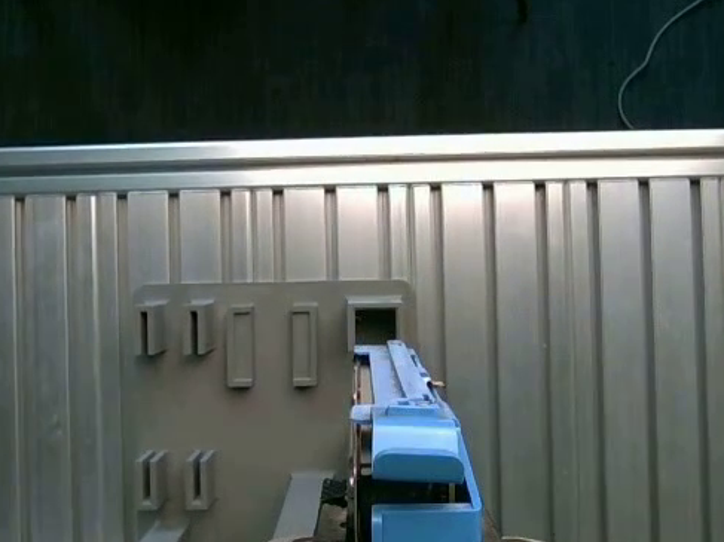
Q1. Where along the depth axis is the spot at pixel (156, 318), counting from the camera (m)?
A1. Around 0.422 metres

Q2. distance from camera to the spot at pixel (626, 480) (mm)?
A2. Around 447 millimetres

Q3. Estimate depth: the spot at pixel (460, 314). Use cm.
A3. Around 44.6 centimetres

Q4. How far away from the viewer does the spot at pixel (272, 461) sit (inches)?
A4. Around 17.3 inches

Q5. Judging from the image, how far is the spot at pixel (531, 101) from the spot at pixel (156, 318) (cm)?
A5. Around 105.4 centimetres

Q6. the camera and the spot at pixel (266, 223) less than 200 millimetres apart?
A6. Nope

